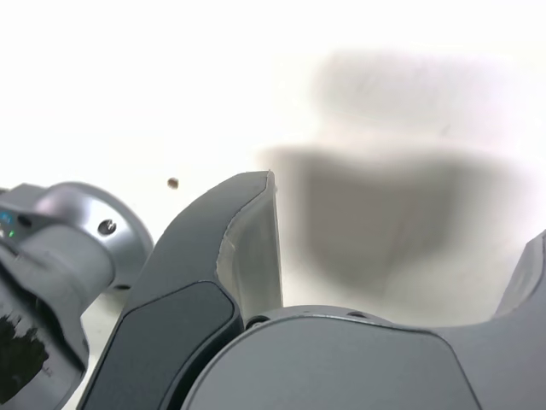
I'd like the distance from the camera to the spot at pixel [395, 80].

About 16.7 cm.

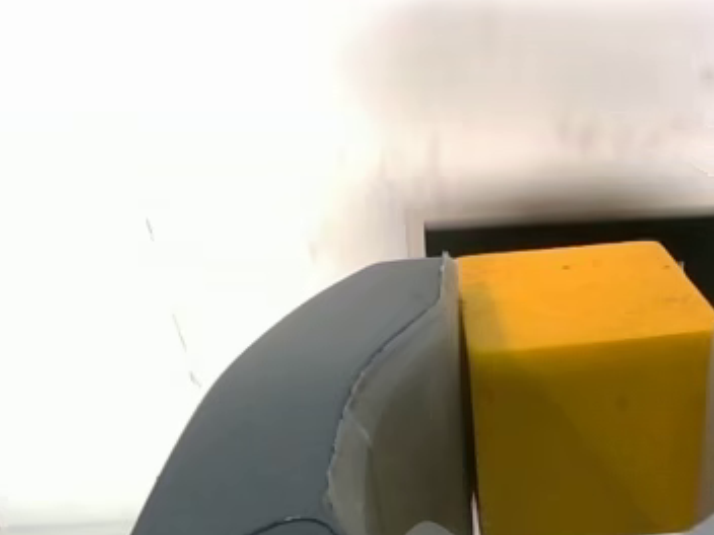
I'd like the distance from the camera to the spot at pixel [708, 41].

About 20.6 cm.

